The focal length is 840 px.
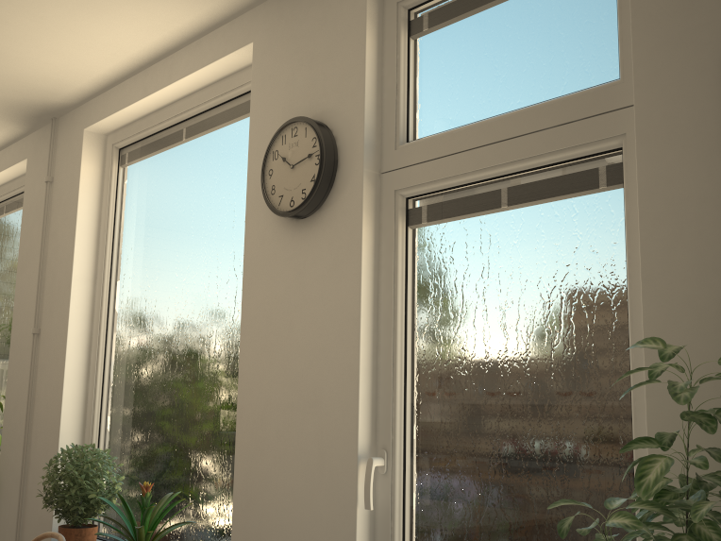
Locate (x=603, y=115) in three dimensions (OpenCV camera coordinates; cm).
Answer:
(65, -42, 227)

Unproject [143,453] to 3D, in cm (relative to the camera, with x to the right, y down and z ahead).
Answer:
(-103, 87, 396)

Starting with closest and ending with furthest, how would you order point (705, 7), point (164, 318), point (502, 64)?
point (705, 7), point (502, 64), point (164, 318)

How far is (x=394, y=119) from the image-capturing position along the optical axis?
2.86m

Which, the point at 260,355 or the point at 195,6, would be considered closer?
the point at 260,355

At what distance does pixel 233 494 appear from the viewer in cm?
312

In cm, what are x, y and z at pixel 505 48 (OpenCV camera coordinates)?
(45, -69, 259)

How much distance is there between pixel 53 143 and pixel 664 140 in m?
3.73

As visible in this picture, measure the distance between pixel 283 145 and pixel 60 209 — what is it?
2.09 meters

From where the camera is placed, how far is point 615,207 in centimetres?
225

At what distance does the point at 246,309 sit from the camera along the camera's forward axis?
3207mm

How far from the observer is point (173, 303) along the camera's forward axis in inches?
155

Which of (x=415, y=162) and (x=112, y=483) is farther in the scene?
(x=112, y=483)

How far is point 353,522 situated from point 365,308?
681 millimetres

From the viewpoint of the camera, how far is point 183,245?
3.95 metres

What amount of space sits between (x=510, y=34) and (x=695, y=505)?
5.31ft

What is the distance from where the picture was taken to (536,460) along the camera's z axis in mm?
2325

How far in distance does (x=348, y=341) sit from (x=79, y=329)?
85.8 inches

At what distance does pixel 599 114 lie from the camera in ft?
7.50

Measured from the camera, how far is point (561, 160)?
238 centimetres

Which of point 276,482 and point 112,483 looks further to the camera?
point 112,483

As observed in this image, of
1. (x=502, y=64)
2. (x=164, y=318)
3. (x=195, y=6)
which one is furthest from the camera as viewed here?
(x=164, y=318)

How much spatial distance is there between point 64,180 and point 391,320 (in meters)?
2.65
